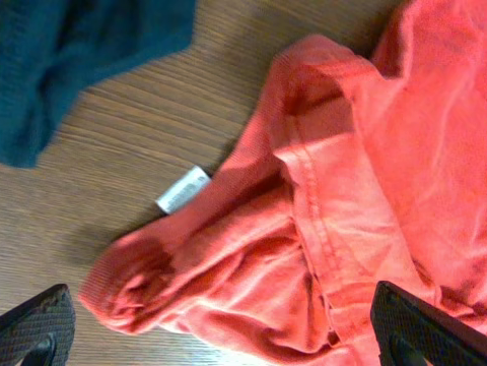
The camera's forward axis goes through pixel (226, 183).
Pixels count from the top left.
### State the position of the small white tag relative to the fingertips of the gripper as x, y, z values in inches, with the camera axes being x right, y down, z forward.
(-0.9, -1.2, 4.1)

